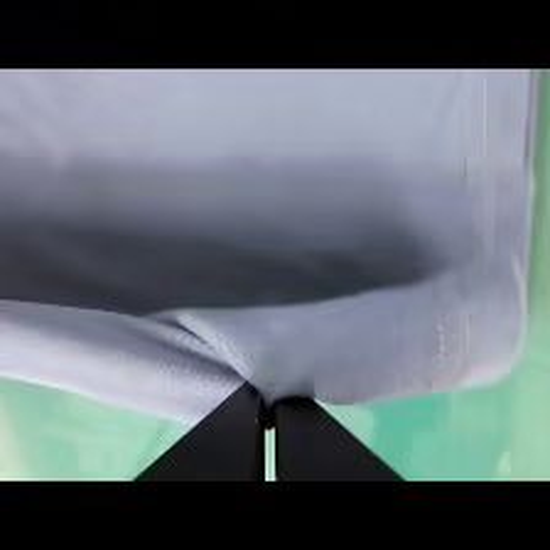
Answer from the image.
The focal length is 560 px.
The surface at (x=229, y=423) appears at a camera distance of 13.0 cm.
The surface at (x=322, y=460) appears at a camera distance of 11.2 cm.
From the viewpoint of this photo, the surface at (x=234, y=423) is 13.0 cm away.
The distance between the lens and the surface at (x=286, y=450) is 12.2 cm.
The photo places the surface at (x=330, y=460) at a depth of 11.1 cm.
